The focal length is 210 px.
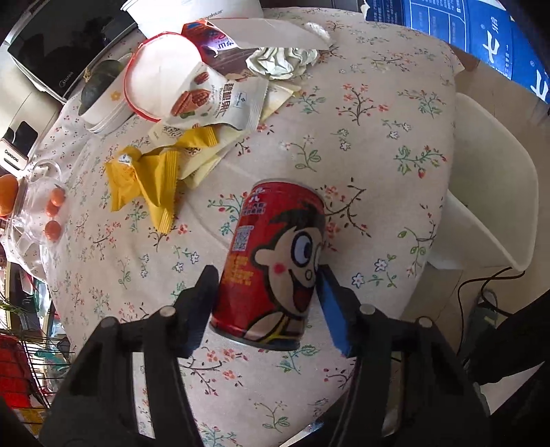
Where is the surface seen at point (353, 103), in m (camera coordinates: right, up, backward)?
(0.084, 0.107, -0.168)

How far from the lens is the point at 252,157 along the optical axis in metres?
0.181

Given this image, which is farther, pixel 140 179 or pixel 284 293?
pixel 140 179

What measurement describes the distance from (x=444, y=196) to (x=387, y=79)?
14.1cm

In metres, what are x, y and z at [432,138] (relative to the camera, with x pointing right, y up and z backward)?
(0.148, 0.070, -0.135)

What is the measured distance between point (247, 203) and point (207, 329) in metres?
0.106

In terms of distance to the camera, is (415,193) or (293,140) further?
(293,140)

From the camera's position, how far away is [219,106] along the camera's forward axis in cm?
17.9

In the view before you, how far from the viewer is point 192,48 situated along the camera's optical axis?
0.559 ft

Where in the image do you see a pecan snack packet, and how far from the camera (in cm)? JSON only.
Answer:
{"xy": [206, 103], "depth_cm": 18.7}

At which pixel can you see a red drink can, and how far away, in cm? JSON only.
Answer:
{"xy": [272, 261], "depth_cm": 9.8}

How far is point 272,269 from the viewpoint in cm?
9.6

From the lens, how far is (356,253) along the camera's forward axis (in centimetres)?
13.3

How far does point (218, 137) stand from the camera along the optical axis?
177 mm

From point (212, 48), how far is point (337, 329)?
282mm

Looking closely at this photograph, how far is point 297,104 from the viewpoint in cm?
18.6

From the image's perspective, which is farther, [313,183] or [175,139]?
[175,139]

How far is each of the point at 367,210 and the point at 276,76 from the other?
6.26 inches

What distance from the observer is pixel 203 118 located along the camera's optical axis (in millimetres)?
175

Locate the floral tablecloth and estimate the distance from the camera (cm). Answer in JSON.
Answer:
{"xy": [378, 138], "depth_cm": 15.1}
